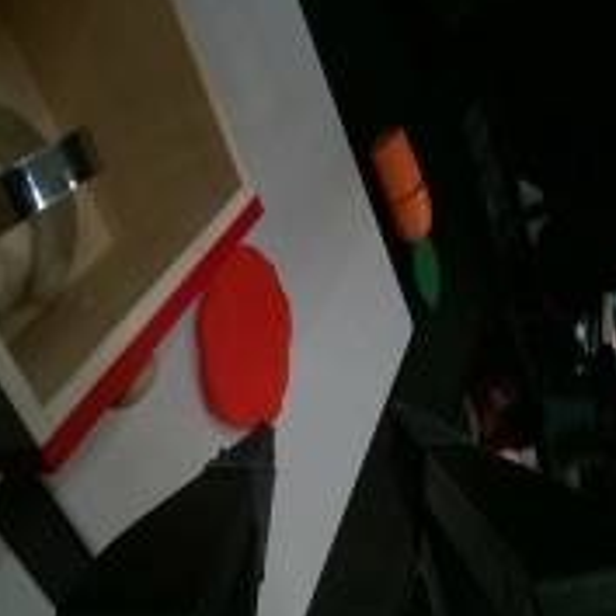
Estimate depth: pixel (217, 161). The camera is 20.3 centimeters from pixel (217, 161).
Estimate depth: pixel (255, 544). The camera is 11.7 centimeters from pixel (255, 544).
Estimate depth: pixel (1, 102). The camera is 21.3 centimeters from pixel (1, 102).
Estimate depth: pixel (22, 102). The camera is 21.9 centimeters from pixel (22, 102).
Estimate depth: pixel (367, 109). The camera is 44.1 centimeters from pixel (367, 109).
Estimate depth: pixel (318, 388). The camera is 35.2 centimeters from pixel (318, 388).
